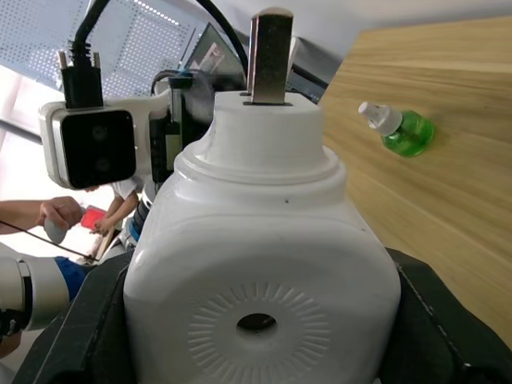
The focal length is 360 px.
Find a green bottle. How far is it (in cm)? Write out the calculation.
Position in the image: (407, 133)
Opposite edges: (359, 109), (428, 143)
Size in the image = √((428 − 359)² + (143 − 109)²) = 77 px
Real size ≈ 7.8 cm
Distance = focal length × real size ÷ size in the image = 360 × 7.8 ÷ 77 = 36.5 cm
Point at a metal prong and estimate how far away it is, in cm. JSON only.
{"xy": [269, 48], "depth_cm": 7.0}
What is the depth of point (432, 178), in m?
0.344
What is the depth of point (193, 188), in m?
0.075
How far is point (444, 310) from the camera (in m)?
0.064
